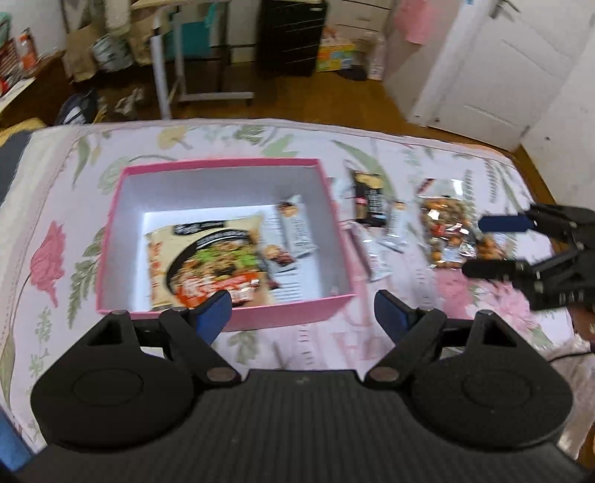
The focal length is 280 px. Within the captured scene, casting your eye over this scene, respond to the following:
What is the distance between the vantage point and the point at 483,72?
3.539 feet

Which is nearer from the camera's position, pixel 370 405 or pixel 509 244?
pixel 370 405

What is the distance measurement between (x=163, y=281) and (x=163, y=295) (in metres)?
0.020

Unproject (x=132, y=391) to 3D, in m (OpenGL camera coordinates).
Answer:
(-0.039, -0.038, -0.047)

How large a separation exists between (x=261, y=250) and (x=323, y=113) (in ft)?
3.795

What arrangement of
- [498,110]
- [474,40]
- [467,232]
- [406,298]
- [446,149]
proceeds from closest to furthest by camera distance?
[406,298], [467,232], [446,149], [474,40], [498,110]

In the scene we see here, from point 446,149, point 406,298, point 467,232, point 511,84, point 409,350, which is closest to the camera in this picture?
point 409,350

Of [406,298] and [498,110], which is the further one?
[498,110]

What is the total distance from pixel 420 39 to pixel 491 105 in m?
0.591

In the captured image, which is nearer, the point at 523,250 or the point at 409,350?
the point at 409,350

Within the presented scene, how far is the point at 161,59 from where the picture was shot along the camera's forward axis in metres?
0.726

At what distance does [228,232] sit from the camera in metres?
0.357

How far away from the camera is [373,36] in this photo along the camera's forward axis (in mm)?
1462

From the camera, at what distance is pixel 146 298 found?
1.107 ft

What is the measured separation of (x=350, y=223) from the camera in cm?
46.8

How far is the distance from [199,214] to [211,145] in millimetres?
171

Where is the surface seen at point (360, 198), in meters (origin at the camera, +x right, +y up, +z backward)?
(0.106, 0.054, -0.482)

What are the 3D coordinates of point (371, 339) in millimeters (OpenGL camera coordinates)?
(101, -158, -367)

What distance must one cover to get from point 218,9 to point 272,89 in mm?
575

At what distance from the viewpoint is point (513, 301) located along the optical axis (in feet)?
1.390

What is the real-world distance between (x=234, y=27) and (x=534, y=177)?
218.7 centimetres

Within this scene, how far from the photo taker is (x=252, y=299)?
318 millimetres

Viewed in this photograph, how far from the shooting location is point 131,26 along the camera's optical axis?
2.894 ft
